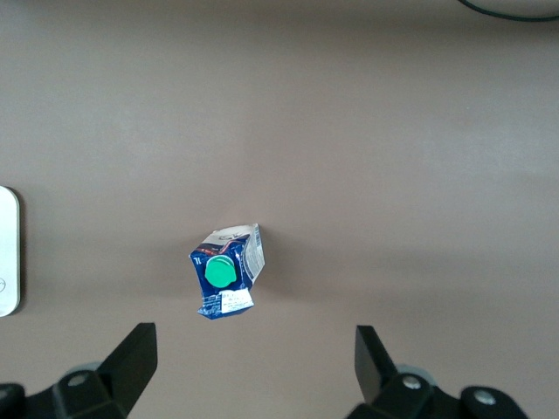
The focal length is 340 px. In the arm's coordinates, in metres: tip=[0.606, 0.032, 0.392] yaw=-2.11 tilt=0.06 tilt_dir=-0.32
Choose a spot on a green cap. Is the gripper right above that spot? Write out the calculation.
Green cap: at (220, 274)
Spot straight below the gripper: (276, 233)
Offset right in the image ≈ -0.054 m
Offset up in the image ≈ -0.016 m
Image right, in the arm's axes = (cos(yaw), sin(yaw)) = (cos(-2.11), sin(-2.11)) = (-0.513, -0.858)
Image up, in the arm's axes = (-sin(yaw), cos(yaw)) = (0.858, -0.513)
Move = offset right × image right + offset up × image up = -0.054 × (-0.513, -0.858) + (-0.016) × (0.858, -0.513) = (0.014, 0.055) m
Goal = tip + move = (0.606, 0.032) + (0.014, 0.055) = (0.620, 0.087) m
Length of the move = √(0.014² + 0.055²) = 0.057 m
Lined up (within 0.02 m)? 0.057 ≥ 0.02, so no
